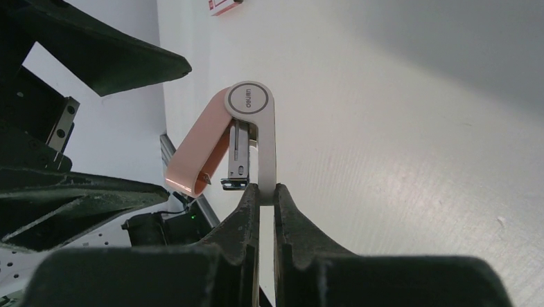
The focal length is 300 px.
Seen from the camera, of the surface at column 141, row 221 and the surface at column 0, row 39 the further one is the surface at column 141, row 221.
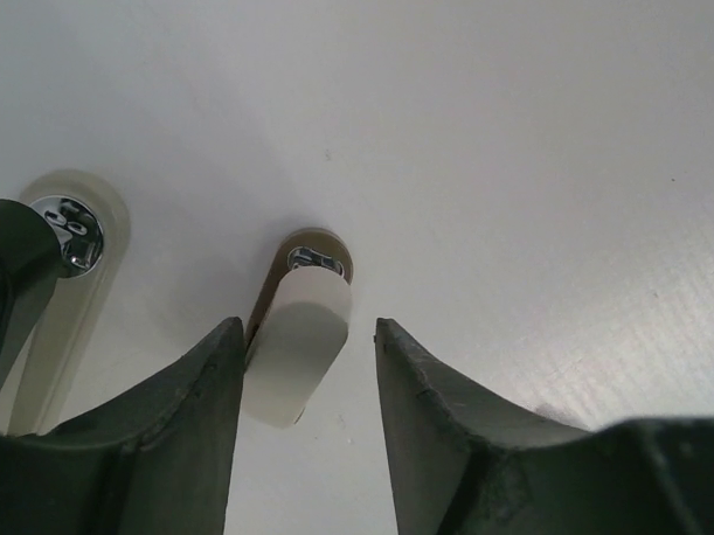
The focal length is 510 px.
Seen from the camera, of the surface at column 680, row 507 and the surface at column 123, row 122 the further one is the surface at column 123, row 122.
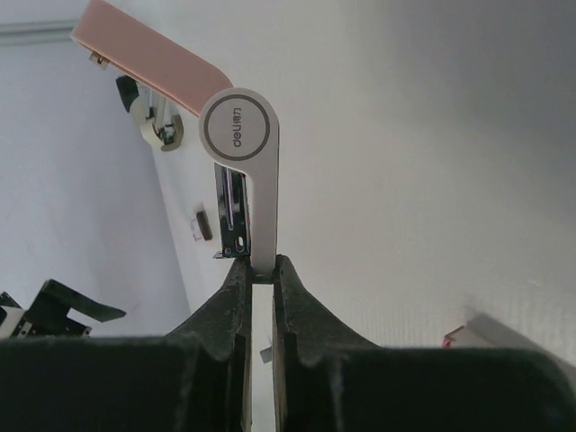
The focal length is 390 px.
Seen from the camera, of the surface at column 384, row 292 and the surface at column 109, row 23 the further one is the surface at column 384, row 292.
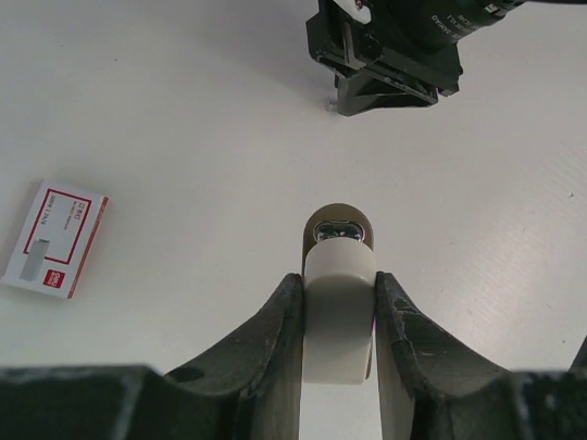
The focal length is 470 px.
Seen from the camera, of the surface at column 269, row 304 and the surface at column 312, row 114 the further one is the surface at column 312, row 114.
